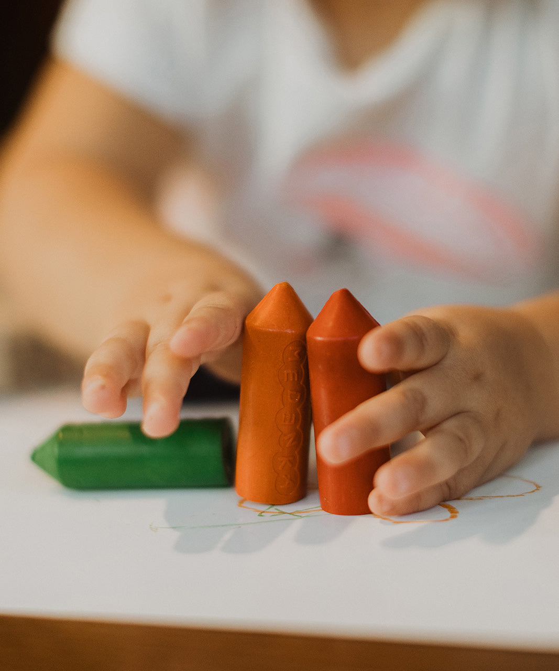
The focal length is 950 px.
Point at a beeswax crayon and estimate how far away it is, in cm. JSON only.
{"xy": [341, 398], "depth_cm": 27.1}
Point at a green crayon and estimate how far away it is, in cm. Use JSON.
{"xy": [139, 455], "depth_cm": 29.4}
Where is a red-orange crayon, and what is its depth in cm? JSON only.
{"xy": [273, 400], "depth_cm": 28.0}
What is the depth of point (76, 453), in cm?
29.6
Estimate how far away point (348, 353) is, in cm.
26.7
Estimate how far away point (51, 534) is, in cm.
27.4
